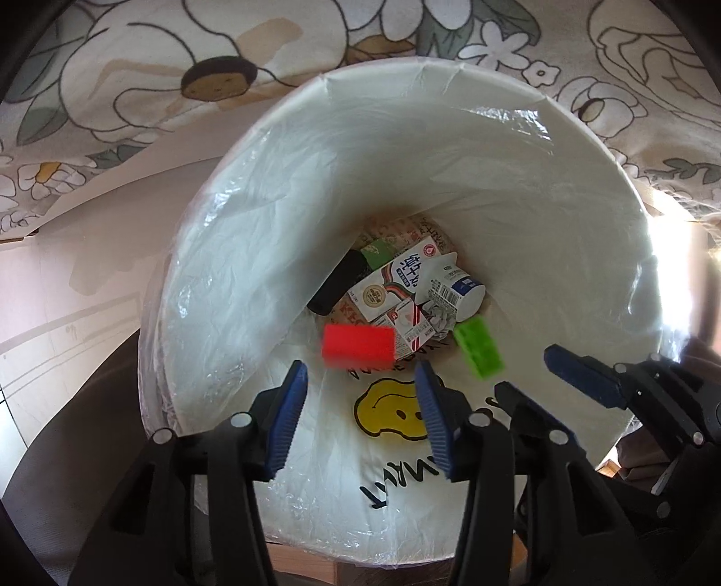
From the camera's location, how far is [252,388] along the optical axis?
0.139 m

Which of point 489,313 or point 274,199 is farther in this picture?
point 489,313

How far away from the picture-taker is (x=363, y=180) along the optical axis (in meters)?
0.158

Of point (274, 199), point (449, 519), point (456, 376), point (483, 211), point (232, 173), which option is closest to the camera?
point (232, 173)

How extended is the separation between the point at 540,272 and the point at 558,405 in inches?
4.02

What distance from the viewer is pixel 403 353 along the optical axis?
1.048 ft

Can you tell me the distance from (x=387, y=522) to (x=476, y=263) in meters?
0.264

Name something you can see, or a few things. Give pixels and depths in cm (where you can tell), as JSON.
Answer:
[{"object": "white bottle", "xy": [451, 289], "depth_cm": 28.8}, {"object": "black cylinder", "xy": [338, 284], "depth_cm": 31.5}, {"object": "green block", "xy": [479, 346]}, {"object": "flowered cloth", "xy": [180, 68]}, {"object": "red block", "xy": [358, 346]}, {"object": "milk carton", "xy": [397, 280], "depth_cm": 32.2}]

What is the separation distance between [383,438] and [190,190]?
40.7cm

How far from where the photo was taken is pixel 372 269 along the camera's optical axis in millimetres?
324

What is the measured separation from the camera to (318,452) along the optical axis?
0.539 ft

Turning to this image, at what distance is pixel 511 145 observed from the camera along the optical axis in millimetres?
93

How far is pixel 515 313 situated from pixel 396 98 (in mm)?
223

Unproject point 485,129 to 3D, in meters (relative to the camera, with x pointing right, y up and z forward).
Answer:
(0.049, 0.069, 0.089)

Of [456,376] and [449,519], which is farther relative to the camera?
[456,376]

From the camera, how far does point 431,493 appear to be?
16.4cm

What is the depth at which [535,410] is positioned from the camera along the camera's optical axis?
0.257 feet

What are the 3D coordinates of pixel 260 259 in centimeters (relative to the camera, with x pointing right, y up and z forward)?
(-5.0, 1.9, 12.6)
